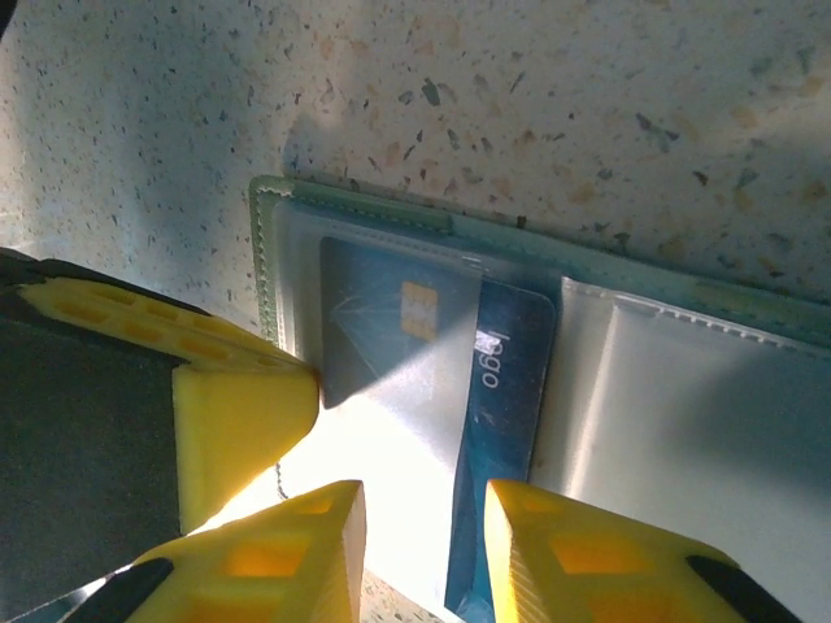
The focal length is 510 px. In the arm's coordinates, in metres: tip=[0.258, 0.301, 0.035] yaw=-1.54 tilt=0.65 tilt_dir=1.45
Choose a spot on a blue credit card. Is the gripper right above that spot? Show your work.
Blue credit card: at (517, 318)
Spot straight below the gripper: (472, 460)
Error right in the picture ≈ 0.007 m
Error up in the picture ≈ 0.032 m
Picture right, in the arm's axes = (cos(yaw), sin(yaw)) = (cos(-1.54), sin(-1.54)) = (0.031, -1.000)
Picture up, in the arm's axes = (-sin(yaw), cos(yaw)) = (1.000, 0.031)
Move = error right · picture right + error up · picture up = 0.007 · (0.031, -1.000) + 0.032 · (1.000, 0.031) = (0.032, -0.006) m
Goal = tip + move = (0.258, 0.301) + (0.032, -0.006) = (0.290, 0.295) m
Distance to move = √(0.032² + (-0.006)²) = 0.033 m
Lined up (within 0.02 m)? 0.033 ≥ 0.02, so no
